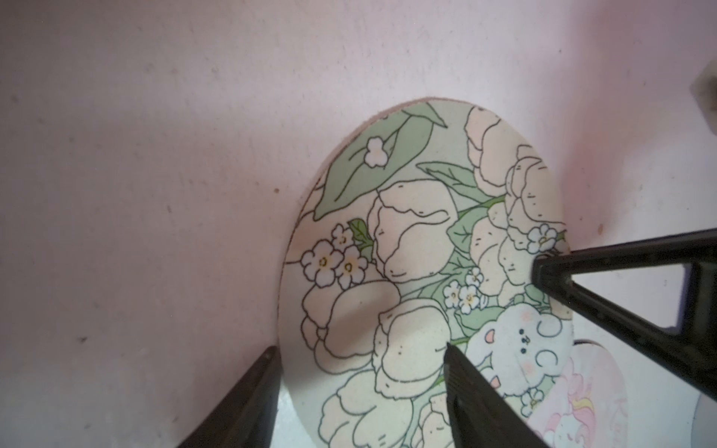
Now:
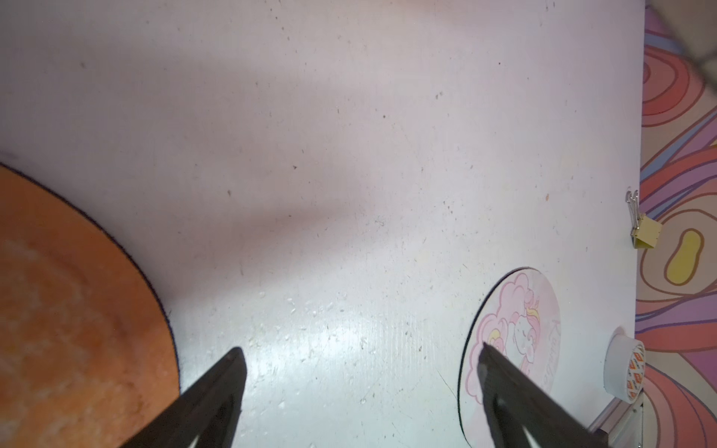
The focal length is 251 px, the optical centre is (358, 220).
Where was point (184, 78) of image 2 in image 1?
out of view
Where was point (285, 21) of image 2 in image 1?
out of view
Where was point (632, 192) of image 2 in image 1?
out of view
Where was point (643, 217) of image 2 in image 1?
out of view
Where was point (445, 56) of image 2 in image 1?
[395, 48]
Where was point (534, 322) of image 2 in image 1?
[586, 415]
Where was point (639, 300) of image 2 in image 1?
out of view
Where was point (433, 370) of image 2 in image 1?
out of view
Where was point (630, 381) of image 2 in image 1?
out of view
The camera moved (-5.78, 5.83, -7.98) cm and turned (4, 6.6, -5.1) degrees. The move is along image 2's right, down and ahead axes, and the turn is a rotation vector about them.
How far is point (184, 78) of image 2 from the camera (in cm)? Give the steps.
In image 1: out of view, so can't triangulate
Depth ≈ 11.3 cm
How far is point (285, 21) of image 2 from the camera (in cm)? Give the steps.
In image 1: out of view, so can't triangulate
Depth ≈ 13.4 cm
